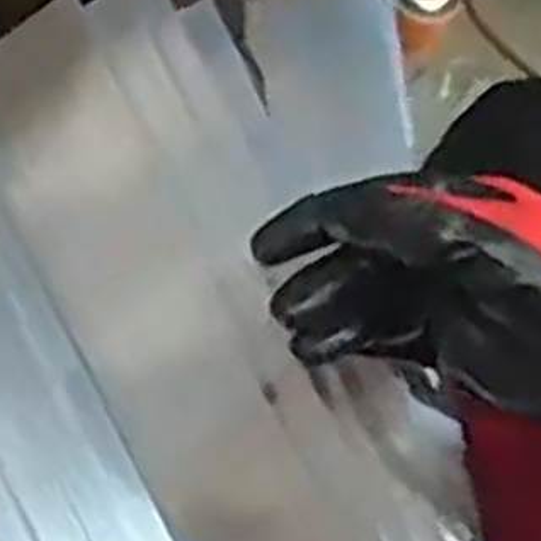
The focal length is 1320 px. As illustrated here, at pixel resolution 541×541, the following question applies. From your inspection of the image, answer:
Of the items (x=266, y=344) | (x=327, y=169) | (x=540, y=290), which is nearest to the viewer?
(x=540, y=290)

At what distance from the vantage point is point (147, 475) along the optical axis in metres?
0.59

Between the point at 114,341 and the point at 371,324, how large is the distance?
121 millimetres

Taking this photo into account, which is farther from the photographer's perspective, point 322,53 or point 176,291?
point 322,53

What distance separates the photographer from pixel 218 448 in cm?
57.8

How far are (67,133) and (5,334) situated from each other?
0.325 ft

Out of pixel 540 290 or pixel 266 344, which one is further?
pixel 266 344

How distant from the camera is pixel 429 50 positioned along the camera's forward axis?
124.2 cm

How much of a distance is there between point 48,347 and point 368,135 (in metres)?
0.18

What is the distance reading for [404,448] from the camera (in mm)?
591

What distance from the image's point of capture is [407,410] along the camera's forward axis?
0.60 m

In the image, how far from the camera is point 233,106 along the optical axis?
2.080 ft

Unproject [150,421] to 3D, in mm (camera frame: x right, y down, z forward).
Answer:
(-53, 67, 583)

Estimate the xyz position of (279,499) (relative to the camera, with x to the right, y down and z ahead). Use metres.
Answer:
(0.004, 0.098, 0.572)

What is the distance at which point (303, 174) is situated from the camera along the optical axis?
630 mm

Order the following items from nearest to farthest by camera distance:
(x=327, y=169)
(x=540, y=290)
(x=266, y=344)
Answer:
1. (x=540, y=290)
2. (x=266, y=344)
3. (x=327, y=169)

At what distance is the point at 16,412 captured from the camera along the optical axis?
585 millimetres

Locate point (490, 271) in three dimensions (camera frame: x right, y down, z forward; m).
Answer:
(0.075, 0.000, 0.462)

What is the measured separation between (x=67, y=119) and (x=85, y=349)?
0.11 meters

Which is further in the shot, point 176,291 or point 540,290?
point 176,291

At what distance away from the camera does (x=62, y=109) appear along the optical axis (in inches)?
24.36

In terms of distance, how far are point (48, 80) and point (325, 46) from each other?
0.13m

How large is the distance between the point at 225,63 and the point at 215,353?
0.15 metres
